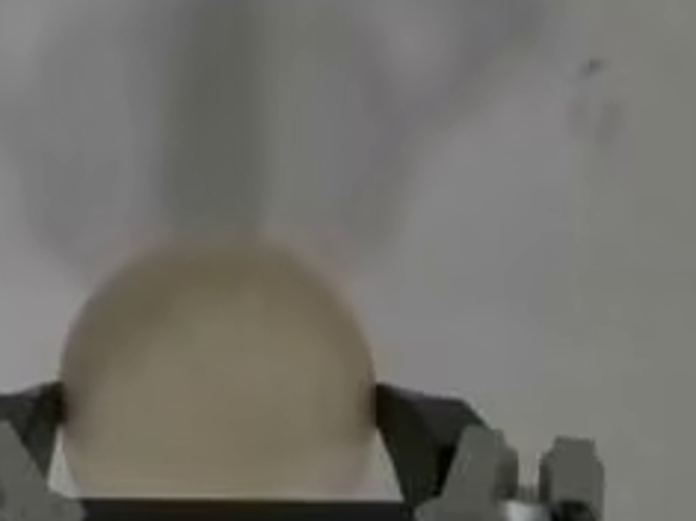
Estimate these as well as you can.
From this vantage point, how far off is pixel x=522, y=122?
Somewhere near 33.0 cm.
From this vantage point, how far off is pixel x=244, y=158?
Somewhere near 31.0 cm.
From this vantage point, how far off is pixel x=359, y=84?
Somewhere near 31.4 cm.
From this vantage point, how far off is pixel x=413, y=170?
Somewhere near 32.1 cm.
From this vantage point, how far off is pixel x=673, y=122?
Somewhere near 35.4 cm.
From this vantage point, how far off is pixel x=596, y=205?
Somewhere near 34.9 cm.
